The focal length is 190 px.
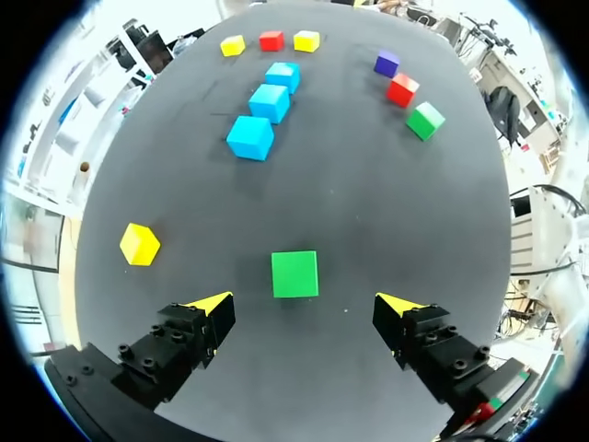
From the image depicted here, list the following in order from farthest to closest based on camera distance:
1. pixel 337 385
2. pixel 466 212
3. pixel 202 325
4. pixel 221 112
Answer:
1. pixel 221 112
2. pixel 466 212
3. pixel 337 385
4. pixel 202 325

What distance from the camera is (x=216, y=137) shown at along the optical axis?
18.1 centimetres

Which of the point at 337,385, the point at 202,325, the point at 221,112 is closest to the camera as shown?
the point at 202,325

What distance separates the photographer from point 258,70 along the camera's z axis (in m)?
0.205

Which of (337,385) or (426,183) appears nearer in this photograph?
(337,385)

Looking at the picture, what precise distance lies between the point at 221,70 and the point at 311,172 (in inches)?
9.54

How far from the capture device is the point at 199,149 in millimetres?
179

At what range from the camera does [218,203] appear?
165 mm

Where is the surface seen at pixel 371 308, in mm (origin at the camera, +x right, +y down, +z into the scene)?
(57, 69, 144)

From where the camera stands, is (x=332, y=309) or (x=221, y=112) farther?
(x=221, y=112)

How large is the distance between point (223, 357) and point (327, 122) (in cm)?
25.3

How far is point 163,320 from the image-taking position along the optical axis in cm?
5.7

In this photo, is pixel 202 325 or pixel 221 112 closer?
pixel 202 325

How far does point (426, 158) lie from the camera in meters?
0.169

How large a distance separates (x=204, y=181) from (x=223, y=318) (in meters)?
0.135

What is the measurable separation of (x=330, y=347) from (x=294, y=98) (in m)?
0.256

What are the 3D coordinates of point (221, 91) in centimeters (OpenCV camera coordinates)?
(-11.0, -18.0, 19.8)

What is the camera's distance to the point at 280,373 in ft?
0.438

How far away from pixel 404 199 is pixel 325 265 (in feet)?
0.311

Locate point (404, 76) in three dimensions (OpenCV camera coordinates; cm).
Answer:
(12.3, -18.1, 16.0)

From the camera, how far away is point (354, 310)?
144 millimetres

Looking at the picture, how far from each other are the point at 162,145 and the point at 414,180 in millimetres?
296

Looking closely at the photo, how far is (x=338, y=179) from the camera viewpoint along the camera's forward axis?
0.166 meters
